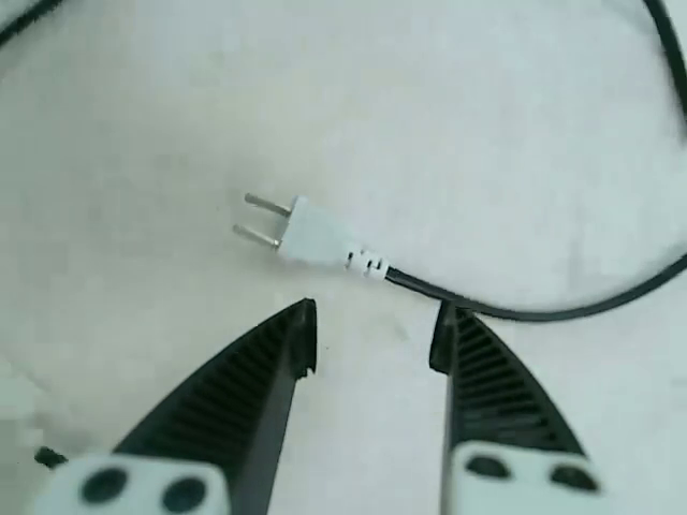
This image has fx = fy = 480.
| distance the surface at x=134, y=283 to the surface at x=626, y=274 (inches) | 7.0 |
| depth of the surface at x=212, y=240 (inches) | 6.7 |
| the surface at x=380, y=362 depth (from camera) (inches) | 7.0 |
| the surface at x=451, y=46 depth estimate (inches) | 6.6 |
